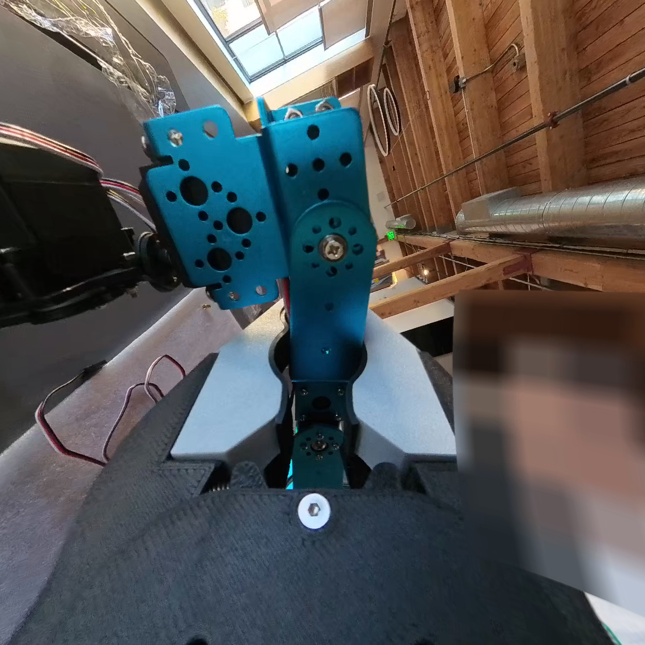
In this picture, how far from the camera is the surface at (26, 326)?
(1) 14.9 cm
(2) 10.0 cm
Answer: 1
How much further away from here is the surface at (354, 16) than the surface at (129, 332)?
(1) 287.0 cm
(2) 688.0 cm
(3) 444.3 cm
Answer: 3
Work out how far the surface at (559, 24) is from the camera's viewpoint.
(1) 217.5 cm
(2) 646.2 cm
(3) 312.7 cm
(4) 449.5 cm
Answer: 1
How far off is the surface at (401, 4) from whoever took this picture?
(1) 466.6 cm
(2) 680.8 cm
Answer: 1
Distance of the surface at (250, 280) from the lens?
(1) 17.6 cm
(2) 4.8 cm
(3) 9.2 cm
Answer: 3
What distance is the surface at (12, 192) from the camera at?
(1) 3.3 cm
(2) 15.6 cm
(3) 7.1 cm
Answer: 3
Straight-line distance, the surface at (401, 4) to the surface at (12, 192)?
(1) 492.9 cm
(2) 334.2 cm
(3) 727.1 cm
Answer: 3
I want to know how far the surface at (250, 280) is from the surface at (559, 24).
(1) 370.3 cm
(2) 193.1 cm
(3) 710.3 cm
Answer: 1
